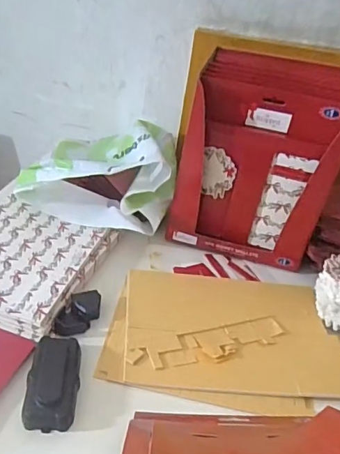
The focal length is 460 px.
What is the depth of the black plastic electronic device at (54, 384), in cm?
48.4
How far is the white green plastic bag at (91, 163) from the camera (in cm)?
75.6
